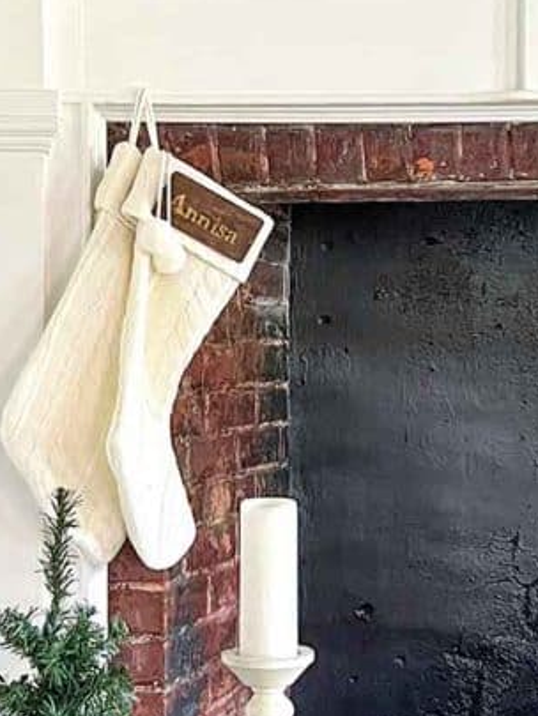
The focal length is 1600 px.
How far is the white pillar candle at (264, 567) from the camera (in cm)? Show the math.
Endpoints: (268, 497), (268, 658)
Real span: about 21.7 cm
Span in the image = 658 - 497 = 161 px
Distance = focal length * real span / span in the image = 1600 * 21.7 / 161 = 215.7 cm
